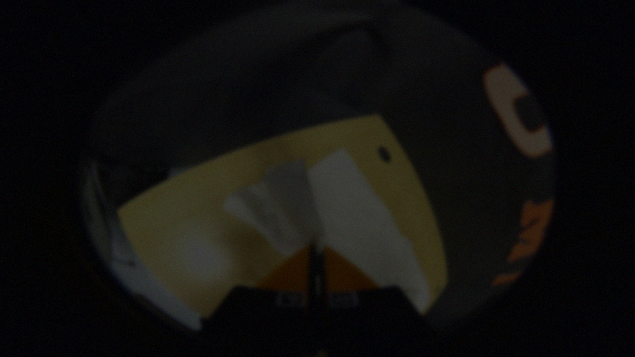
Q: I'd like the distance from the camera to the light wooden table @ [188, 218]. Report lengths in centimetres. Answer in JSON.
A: {"result_cm": 18.2}
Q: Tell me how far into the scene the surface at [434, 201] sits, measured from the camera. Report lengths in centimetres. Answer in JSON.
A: {"result_cm": 50.4}
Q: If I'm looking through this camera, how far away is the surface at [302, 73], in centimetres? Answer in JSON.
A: {"result_cm": 40.6}
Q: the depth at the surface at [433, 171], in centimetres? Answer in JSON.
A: {"result_cm": 46.0}
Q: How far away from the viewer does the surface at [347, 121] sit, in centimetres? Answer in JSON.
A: {"result_cm": 43.8}
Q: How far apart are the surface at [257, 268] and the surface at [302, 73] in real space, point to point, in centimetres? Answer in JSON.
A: {"result_cm": 60.1}
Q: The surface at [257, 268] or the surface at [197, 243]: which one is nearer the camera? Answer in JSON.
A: {"result": "surface at [197, 243]"}
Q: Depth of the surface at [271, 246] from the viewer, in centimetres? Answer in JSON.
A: {"result_cm": 23.2}
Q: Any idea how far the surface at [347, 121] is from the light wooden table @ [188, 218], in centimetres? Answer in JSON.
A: {"result_cm": 47.2}
